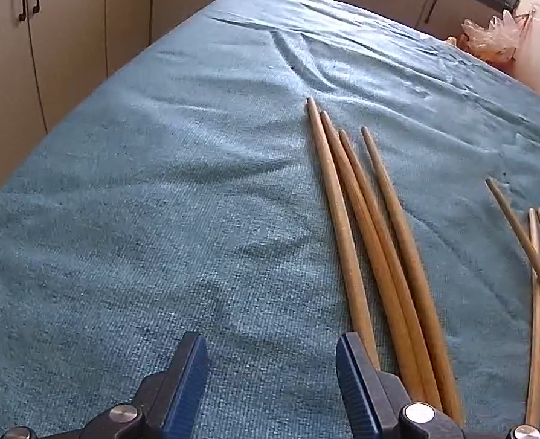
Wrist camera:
> The blue towel at <154, 218> vs point <423, 429>, which is nearer the lens?
point <423, 429>
> point <320, 6> further from lens than point <75, 330>
(Y/N)
Y
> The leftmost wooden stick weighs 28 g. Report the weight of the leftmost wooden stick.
28 g
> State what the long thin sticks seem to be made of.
They seem to be made of wood.
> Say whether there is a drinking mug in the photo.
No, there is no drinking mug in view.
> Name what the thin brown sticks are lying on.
A blue cloth
> Please report the distance between the lens and point <59, 325>. (Unit: inches)
4.6 inches
> Is point <162, 358> further back in the scene than point <150, 1>? (Y/N)
N
